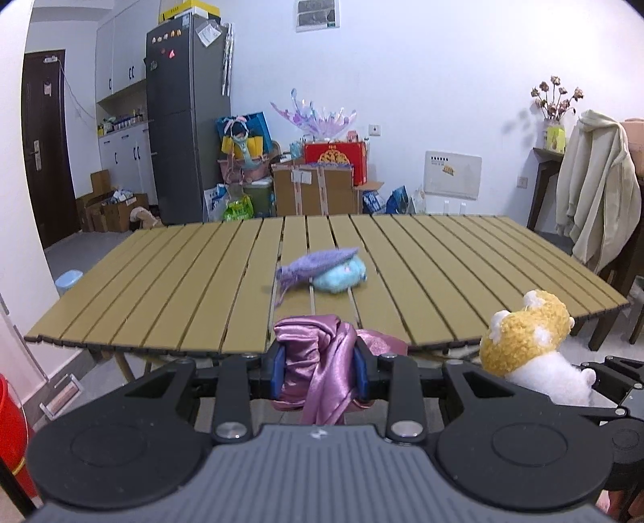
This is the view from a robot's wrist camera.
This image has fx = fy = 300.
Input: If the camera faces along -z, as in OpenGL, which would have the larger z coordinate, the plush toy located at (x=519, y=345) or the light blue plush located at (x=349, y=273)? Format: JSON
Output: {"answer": "the plush toy"}
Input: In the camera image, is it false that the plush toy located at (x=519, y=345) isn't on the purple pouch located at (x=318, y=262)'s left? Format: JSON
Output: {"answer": "no"}
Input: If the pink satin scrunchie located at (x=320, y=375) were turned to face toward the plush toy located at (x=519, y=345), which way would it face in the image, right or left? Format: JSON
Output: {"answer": "right"}
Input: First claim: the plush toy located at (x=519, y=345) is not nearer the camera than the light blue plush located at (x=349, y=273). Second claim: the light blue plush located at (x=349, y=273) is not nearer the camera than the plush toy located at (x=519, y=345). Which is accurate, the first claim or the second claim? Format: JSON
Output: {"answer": "the second claim"}
